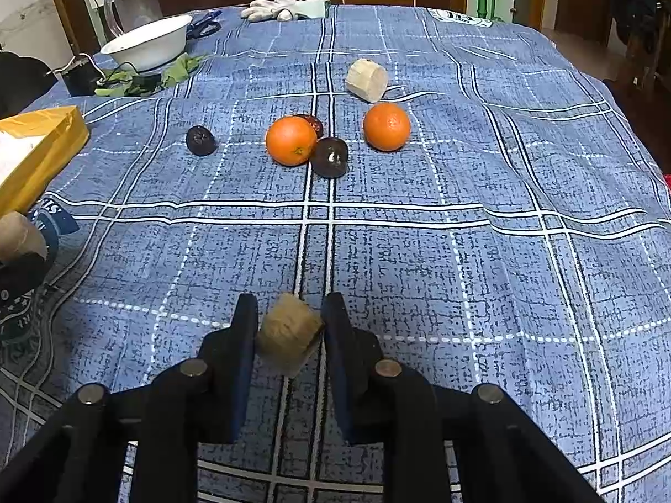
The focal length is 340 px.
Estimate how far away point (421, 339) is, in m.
0.142
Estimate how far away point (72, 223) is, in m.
0.232
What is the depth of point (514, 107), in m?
0.269
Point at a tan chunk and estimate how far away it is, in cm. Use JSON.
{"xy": [289, 333], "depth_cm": 9.9}
